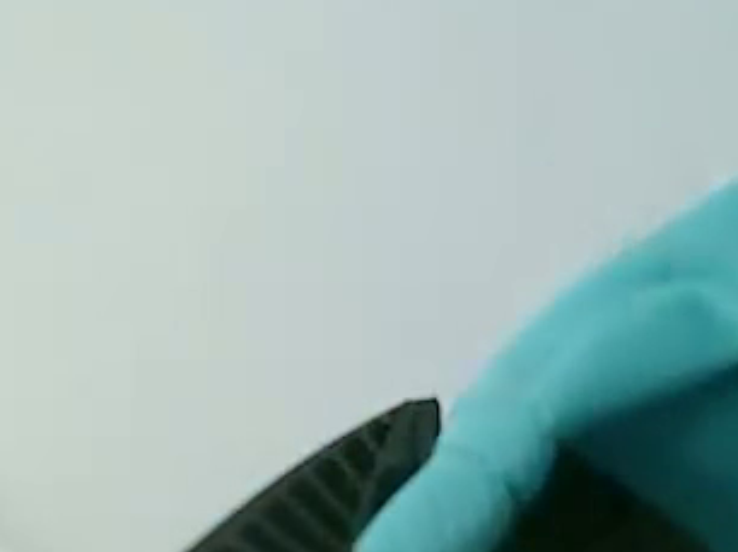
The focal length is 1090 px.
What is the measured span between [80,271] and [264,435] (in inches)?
4.46

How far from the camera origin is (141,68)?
50.7cm

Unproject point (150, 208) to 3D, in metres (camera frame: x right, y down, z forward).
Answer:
(-0.099, -0.031, 0.517)

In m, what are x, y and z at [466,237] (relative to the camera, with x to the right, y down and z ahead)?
(0.045, -0.018, 0.502)

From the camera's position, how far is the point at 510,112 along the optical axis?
1.618 ft

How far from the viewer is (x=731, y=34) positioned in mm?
480

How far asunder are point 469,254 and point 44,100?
0.668 ft

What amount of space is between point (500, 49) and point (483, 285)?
0.356 feet

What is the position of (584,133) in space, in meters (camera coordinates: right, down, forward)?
(0.099, -0.065, 0.491)

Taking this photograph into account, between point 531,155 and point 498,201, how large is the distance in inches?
1.03

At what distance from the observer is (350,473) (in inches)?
4.69

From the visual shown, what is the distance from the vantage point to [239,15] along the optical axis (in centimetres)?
49.9

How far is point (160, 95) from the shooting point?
1.668 ft

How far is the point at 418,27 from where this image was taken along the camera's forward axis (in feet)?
1.616

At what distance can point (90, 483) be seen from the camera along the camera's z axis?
0.536m

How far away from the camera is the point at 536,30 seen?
488 mm

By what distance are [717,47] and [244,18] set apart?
0.215 meters

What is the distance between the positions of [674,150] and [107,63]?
260mm
